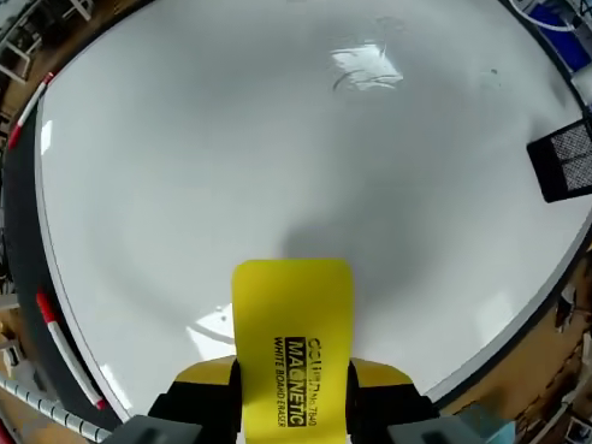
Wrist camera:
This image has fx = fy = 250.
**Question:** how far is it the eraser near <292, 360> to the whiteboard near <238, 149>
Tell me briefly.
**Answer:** They're about 15.1 cm apart.

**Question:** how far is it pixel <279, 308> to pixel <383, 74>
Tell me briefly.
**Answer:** They're about 21.7 cm apart.

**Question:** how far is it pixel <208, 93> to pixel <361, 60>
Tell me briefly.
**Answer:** They're about 14.0 cm apart.

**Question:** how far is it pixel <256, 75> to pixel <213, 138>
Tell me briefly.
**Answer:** They're about 7.1 cm apart.

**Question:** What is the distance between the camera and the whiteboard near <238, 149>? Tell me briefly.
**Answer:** 18.4 cm from the camera.

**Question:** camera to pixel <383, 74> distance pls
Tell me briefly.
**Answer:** Somewhere near 19.5 cm.

